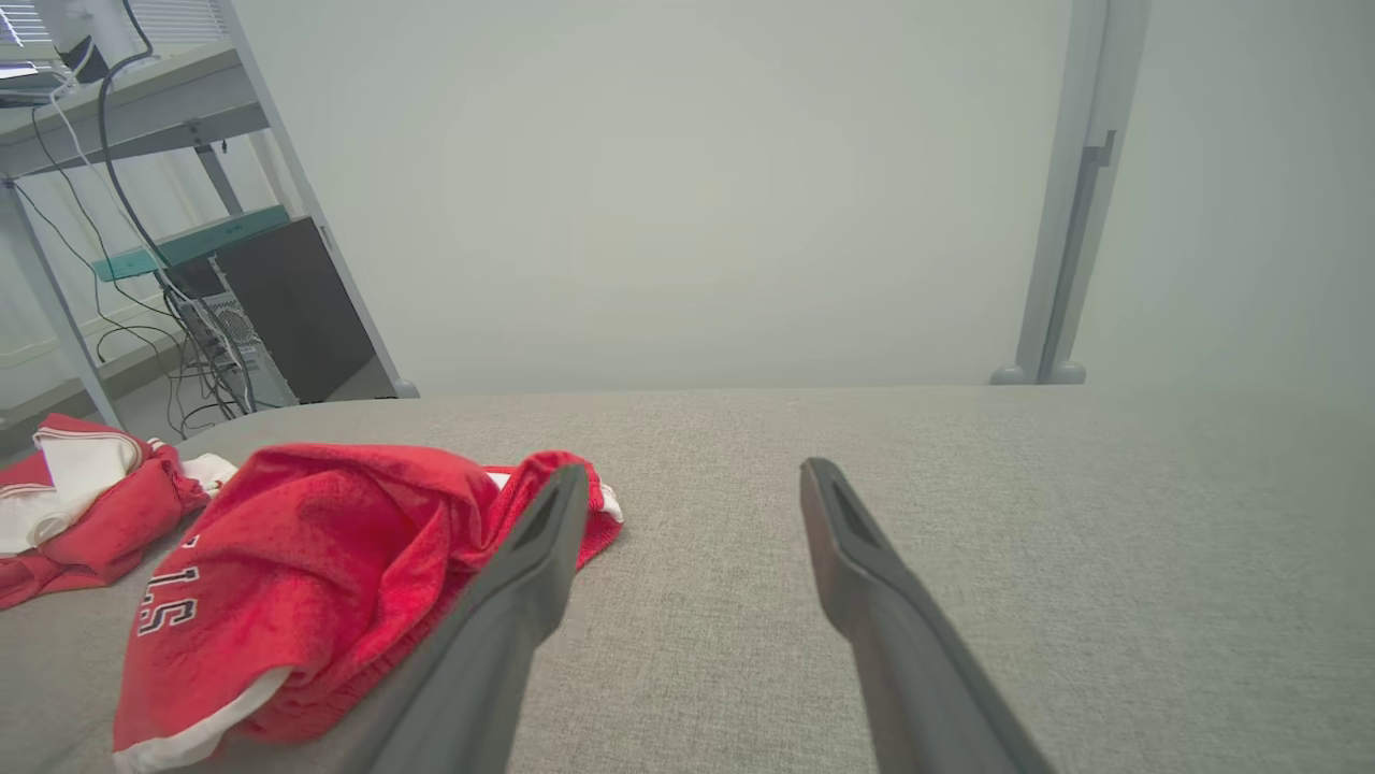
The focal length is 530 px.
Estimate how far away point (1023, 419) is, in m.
0.36
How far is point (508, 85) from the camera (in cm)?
59.8
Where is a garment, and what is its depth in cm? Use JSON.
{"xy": [327, 560], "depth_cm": 20.3}
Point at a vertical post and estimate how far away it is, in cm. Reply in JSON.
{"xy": [207, 157], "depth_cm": 112.9}
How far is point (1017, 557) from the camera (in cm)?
25.4
